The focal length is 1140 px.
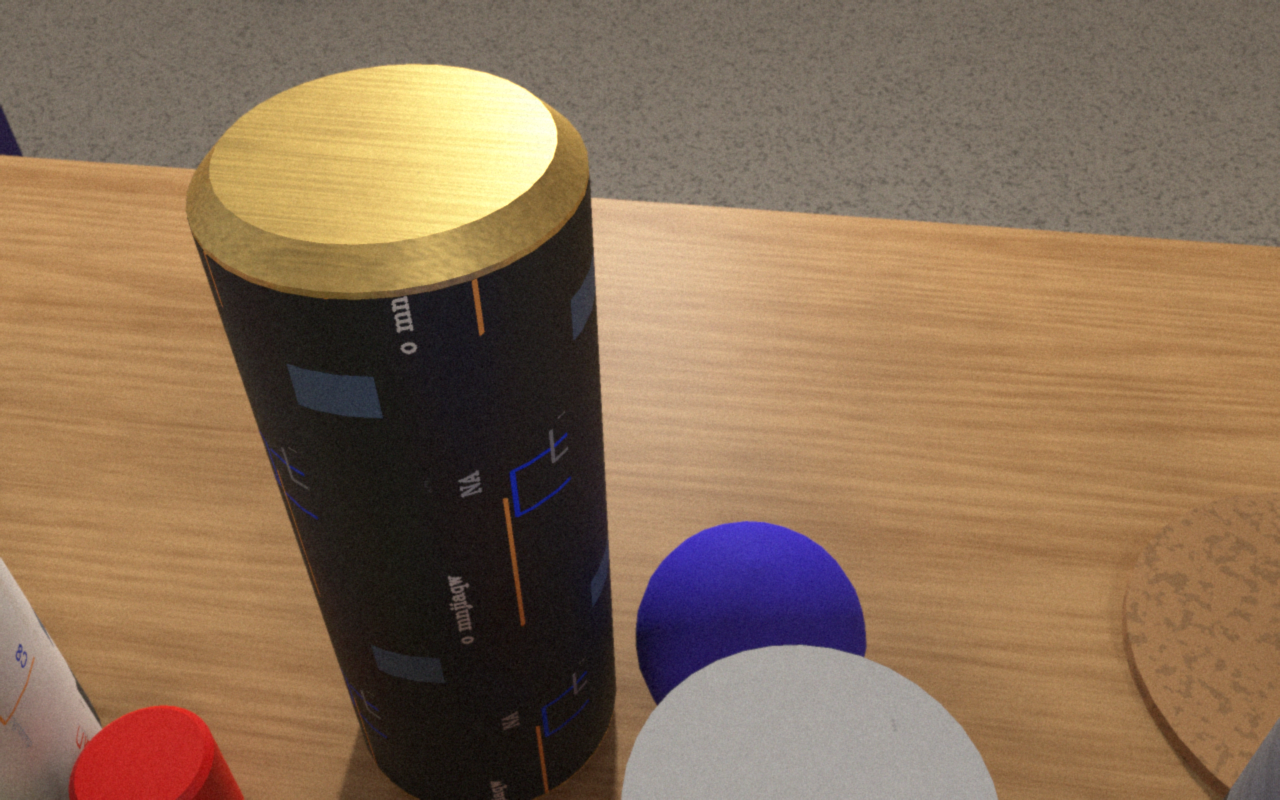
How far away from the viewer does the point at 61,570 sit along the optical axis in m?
0.269

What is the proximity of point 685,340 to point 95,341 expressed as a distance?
0.171 metres

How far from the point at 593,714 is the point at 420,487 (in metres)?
0.082

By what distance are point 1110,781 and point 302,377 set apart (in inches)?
6.98

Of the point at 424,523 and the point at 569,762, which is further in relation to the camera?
the point at 569,762

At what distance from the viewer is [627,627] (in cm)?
25.5

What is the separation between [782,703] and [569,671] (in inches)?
4.30

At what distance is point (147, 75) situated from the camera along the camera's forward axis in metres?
2.011

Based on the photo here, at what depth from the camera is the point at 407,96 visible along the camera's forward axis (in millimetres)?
159

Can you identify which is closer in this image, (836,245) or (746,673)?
(746,673)

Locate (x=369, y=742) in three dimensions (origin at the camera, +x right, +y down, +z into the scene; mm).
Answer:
(-52, 66, 219)

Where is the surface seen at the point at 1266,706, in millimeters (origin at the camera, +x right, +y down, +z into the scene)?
(128, 63, 233)

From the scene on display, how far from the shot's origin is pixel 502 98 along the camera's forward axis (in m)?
0.158

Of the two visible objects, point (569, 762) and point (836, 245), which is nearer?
point (569, 762)

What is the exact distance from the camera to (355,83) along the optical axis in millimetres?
162

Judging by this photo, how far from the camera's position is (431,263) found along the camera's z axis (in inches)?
5.28

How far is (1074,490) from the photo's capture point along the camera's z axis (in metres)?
0.283
